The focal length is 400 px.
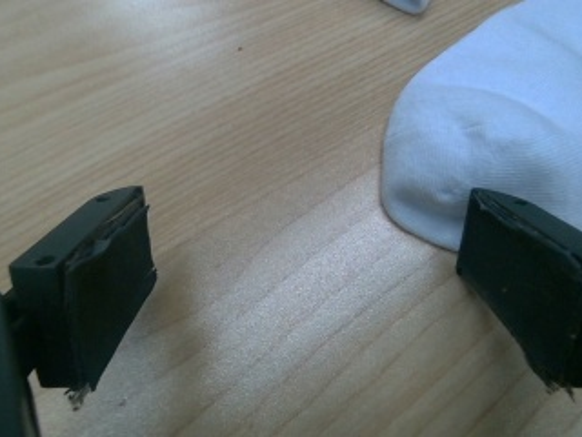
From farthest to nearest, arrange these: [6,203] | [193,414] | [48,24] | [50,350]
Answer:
[48,24] → [6,203] → [193,414] → [50,350]

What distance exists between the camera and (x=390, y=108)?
0.130 meters

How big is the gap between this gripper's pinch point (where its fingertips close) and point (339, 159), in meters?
0.024

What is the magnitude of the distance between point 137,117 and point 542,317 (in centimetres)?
12.7

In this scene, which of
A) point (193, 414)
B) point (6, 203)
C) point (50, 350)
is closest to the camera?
point (50, 350)

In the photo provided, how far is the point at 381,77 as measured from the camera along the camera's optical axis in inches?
5.33

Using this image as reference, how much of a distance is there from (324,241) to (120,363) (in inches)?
2.48

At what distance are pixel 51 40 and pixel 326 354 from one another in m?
0.155

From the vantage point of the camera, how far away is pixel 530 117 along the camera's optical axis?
11.0cm

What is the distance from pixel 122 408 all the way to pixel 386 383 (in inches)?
2.57

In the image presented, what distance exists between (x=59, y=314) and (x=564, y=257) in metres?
0.085

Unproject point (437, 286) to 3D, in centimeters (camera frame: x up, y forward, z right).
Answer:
(-1.8, 10.5, 3.9)

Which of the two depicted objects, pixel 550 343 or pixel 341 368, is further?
pixel 341 368

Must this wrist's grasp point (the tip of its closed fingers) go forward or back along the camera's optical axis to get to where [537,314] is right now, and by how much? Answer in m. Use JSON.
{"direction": "back", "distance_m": 0.033}

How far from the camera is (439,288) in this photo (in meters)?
0.105

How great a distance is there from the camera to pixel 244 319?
0.341 ft

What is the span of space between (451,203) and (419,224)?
0.034ft

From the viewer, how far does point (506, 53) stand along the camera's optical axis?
12.9cm

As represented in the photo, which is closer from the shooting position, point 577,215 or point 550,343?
point 550,343

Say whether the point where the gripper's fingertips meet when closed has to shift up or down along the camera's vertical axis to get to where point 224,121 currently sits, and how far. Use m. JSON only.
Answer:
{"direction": "up", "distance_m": 0.028}

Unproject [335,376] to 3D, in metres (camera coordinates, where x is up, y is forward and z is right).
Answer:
(-0.039, 0.097, 0.011)

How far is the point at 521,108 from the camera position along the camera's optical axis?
0.113m

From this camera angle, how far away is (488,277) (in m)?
0.088

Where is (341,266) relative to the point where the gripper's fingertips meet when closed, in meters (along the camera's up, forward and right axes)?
(-0.018, 0.001, 0.012)

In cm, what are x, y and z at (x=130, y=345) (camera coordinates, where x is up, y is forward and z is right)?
(-3.3, 10.2, -4.2)

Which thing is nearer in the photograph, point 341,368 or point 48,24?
point 341,368

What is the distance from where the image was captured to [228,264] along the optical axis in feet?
0.362
